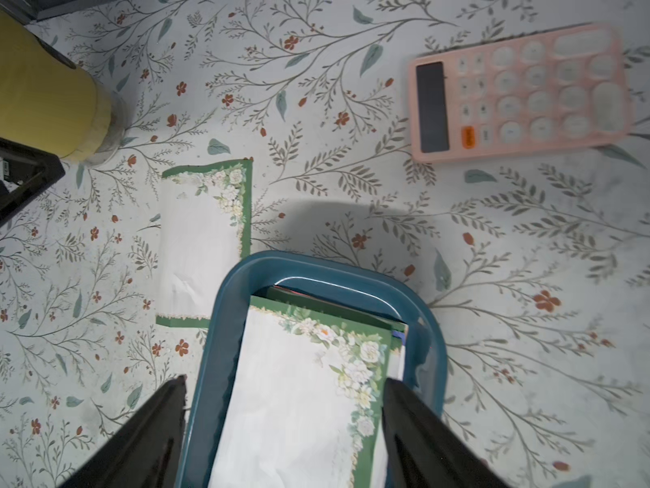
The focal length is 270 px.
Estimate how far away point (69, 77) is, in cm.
28.6
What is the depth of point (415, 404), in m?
0.082
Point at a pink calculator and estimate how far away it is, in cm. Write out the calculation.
Position in the image: (530, 94)
Edges: (508, 40), (524, 152)
Span in pixels = sqrt((524 - 508)**2 + (152 - 40)**2) = 113 px
Actual span ~ 8.6 cm
Depth = focal length * actual span / span in pixels = 270 * 8.6 / 113 = 20.5 cm
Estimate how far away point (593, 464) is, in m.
0.183
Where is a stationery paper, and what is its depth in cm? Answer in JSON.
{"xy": [205, 194], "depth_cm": 31.3}
